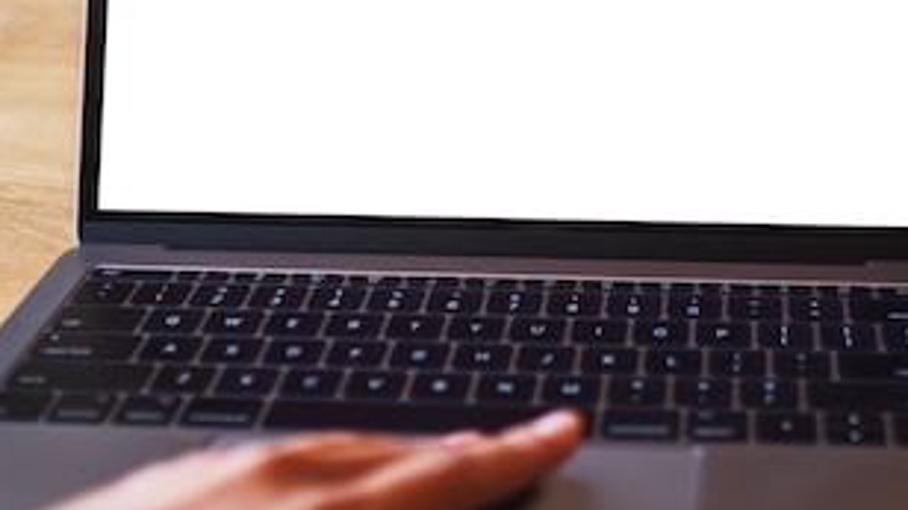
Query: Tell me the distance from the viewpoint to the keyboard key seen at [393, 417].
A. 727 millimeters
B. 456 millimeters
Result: A.
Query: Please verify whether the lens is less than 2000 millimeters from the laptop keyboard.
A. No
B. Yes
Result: B.
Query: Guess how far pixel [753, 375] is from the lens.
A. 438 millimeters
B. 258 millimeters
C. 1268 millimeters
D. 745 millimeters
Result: D.
